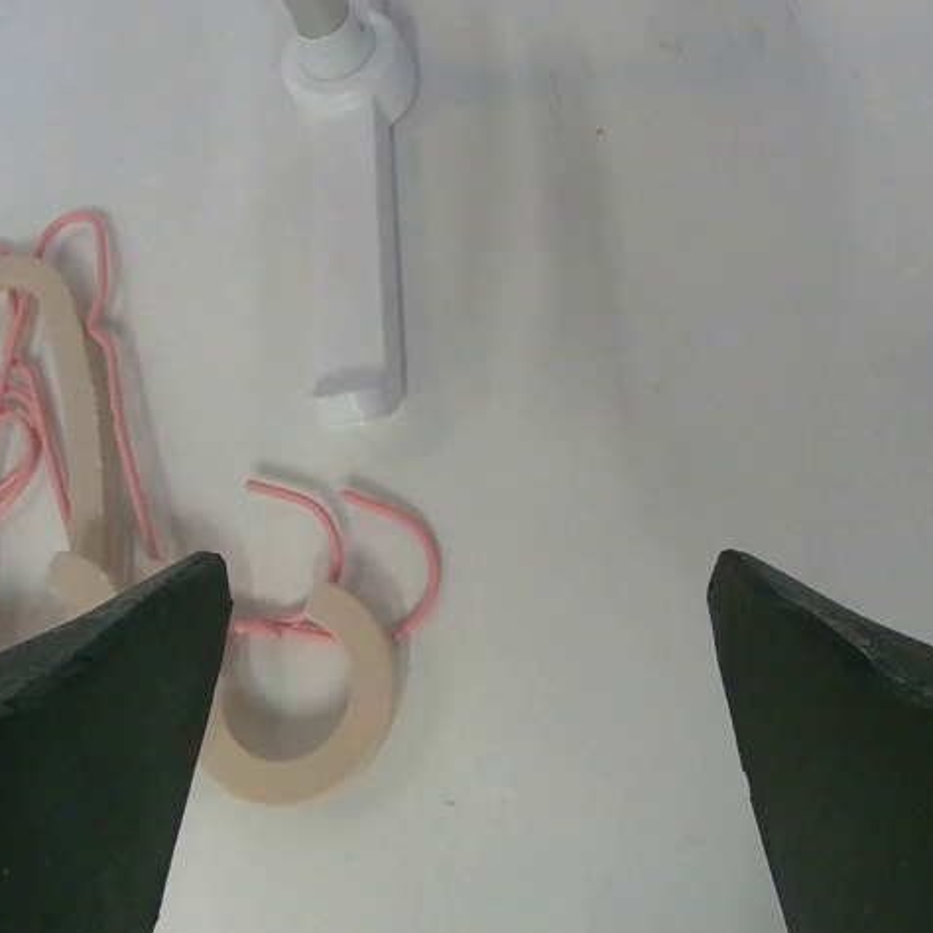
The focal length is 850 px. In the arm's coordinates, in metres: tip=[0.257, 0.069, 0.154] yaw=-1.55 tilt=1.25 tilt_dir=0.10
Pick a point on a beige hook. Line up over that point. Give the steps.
Beige hook: pixel (258, 778)
Where the gripper would land: (574, 670)
Error right in the image ≈ -0.108 m
Error up in the image ≈ -0.035 m
Image right, in the arm's axes = (cos(yaw), sin(yaw)) = (cos(-1.55), sin(-1.55)) = (0.021, -1.000)
Image up, in the arm's axes = (-sin(yaw), cos(yaw)) = (1.000, 0.021)
Move = error right × image right + error up × image up = -0.108 × (0.021, -1.000) + (-0.035) × (1.000, 0.021) = (-0.037, 0.107) m
Goal = tip + move = (0.257, 0.069) + (-0.037, 0.107) = (0.220, 0.176) m
Length of the move = √((-0.037)² + 0.107²) = 0.113 m
Already lined up (within 0.02 m)? 0.113 ≥ 0.02, so no
